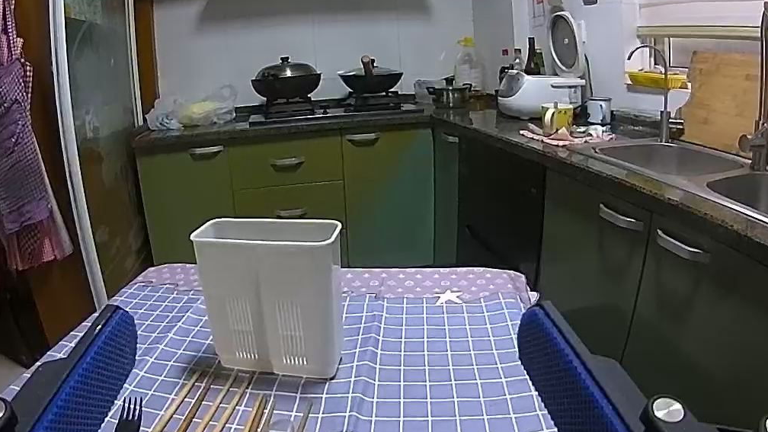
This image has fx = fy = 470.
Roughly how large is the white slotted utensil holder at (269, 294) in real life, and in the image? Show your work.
Real size ≈ 16.5 cm
Edge pixels: (266, 218), (267, 371)
Size in pixels = sqrt((267 - 266)^2 + (371 - 218)^2) = 153 px
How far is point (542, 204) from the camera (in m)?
1.146
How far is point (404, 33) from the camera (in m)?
2.422
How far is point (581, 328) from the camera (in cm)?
97.3
